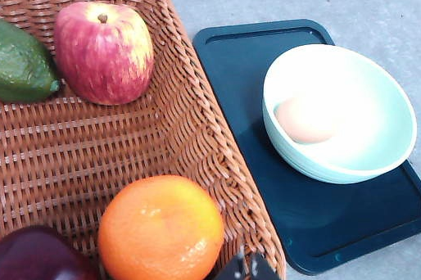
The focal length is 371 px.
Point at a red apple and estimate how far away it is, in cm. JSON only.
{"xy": [103, 51], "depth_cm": 26.0}
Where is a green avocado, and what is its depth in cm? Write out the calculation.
Location: (10, 61)
Endpoints: (19, 28), (19, 102)
Size in pixels = 102 − 28 = 74 px
Actual size ≈ 5.3 cm
Distance = focal length × actual size / size in pixels = 371 × 5.3 / 74 = 26.6 cm
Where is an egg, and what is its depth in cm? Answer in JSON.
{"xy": [305, 120], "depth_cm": 33.0}
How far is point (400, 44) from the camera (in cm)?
48.1
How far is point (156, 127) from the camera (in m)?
0.32
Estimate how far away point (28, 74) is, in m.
0.27
